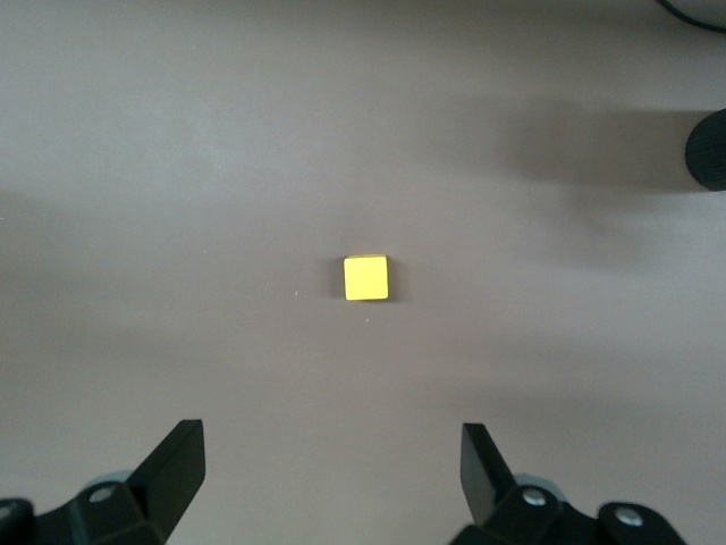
1. Give the along-axis distance from the fingertip plane to the yellow block.
35.4 centimeters
2. For alignment with the yellow block, how should the TCP move sideways and vertically in the tool frame?
right 1.5 centimeters / up 2.2 centimeters
